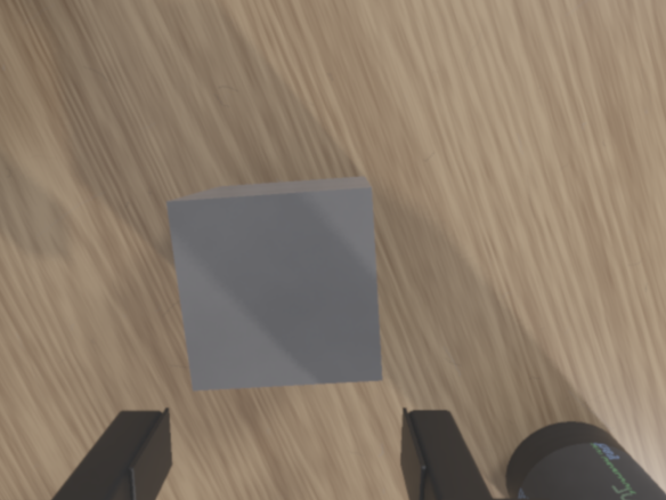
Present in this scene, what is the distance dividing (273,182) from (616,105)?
12.4cm

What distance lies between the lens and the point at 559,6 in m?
0.16

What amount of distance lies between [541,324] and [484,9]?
0.12m

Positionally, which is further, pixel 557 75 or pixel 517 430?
pixel 517 430

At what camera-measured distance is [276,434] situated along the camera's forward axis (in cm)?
19.9

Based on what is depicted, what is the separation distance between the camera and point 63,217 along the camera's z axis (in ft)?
0.60

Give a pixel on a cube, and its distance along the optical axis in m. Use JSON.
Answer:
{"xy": [278, 283], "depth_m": 0.130}

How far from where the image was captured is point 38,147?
178 millimetres

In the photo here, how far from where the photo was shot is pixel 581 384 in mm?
190

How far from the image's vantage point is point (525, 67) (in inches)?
6.60

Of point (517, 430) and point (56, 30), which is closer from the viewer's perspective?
point (56, 30)

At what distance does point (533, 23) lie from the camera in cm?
16.5

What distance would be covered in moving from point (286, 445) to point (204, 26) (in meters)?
0.16

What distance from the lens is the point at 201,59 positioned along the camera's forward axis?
0.559 ft

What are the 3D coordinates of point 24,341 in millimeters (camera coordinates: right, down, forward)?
(-123, 36, 194)

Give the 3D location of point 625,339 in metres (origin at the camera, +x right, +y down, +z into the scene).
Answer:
(0.112, 0.034, 0.186)

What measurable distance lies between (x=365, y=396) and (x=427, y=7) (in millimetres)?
145

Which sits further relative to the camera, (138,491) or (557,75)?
(557,75)
